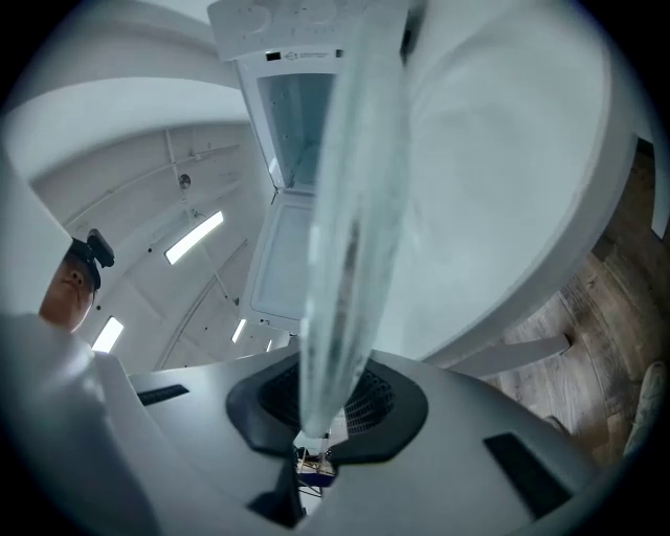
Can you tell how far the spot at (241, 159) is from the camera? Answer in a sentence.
I'd estimate 2.75 meters.

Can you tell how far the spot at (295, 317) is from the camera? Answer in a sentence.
I'd estimate 0.34 meters.

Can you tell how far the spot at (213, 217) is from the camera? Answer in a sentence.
I'd estimate 2.22 meters.

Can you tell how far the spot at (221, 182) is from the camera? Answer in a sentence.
I'd estimate 2.58 meters.

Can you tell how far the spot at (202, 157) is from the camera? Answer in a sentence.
I'd estimate 1.83 meters.

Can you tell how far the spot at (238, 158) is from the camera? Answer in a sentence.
I'd estimate 2.73 meters.

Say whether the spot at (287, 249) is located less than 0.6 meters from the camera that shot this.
yes

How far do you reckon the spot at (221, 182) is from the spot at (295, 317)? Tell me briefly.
Around 3.64 meters, point to point.

